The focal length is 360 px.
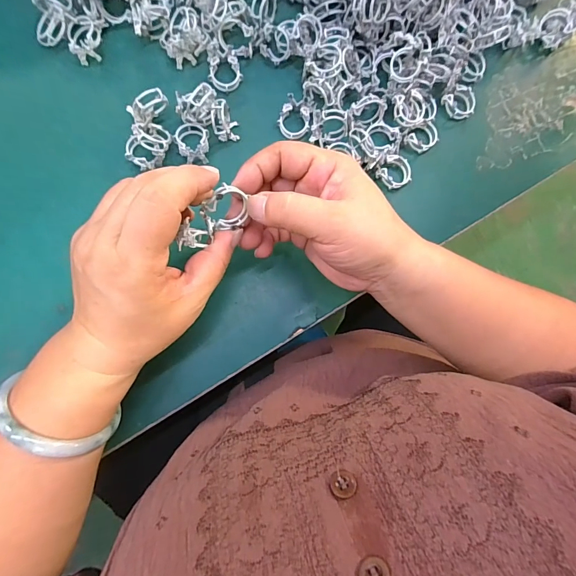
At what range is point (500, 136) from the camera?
1.036ft

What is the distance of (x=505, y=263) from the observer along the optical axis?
1.108m

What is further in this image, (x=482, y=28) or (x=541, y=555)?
(x=482, y=28)

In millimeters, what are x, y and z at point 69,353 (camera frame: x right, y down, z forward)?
(-119, 36, 195)

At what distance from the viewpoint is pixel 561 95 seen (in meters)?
0.325

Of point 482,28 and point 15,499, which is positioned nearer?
point 15,499

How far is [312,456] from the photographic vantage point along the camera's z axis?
7.46 inches

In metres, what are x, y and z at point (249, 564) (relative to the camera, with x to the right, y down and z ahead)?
(-0.017, 0.119, 0.153)

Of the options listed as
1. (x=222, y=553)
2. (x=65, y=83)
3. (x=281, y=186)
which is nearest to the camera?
(x=222, y=553)

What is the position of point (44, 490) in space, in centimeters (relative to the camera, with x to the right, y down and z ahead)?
(-13.6, 11.3, 19.9)

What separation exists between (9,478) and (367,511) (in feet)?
0.614

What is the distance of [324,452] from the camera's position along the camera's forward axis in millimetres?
189

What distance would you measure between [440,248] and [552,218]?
1.141 meters

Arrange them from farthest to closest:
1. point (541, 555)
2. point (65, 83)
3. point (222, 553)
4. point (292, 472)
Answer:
point (65, 83) > point (292, 472) > point (222, 553) > point (541, 555)

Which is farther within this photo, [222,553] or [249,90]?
[249,90]

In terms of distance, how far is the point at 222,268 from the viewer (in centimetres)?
21.5

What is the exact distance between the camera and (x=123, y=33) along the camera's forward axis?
0.295 metres

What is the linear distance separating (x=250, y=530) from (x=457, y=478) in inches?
3.81

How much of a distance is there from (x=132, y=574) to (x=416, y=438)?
15.0 cm

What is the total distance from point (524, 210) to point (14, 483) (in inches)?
51.13

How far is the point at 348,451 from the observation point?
0.606ft

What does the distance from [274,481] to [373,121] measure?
11.01 inches

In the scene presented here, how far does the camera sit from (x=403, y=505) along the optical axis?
159 mm
